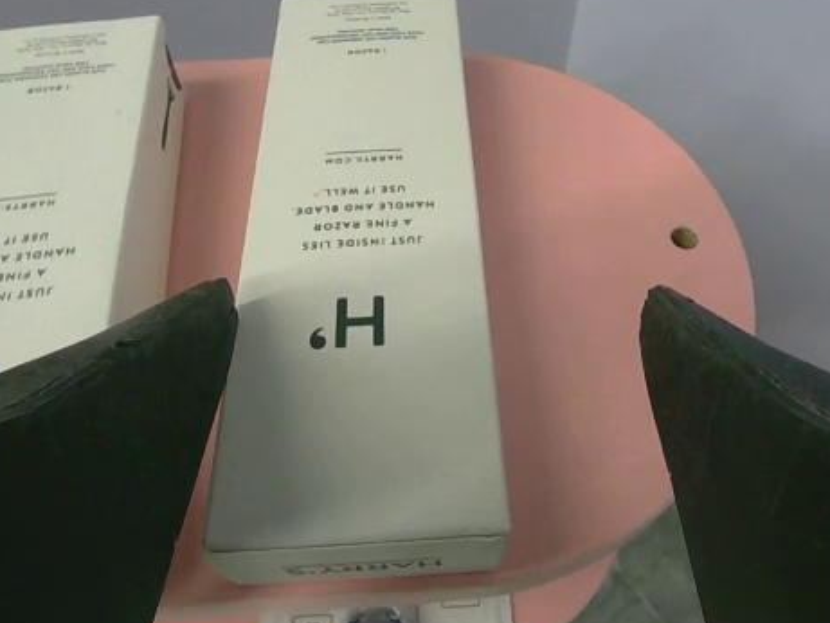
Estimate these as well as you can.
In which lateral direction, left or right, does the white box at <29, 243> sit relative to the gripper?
left
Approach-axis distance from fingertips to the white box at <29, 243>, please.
17 millimetres
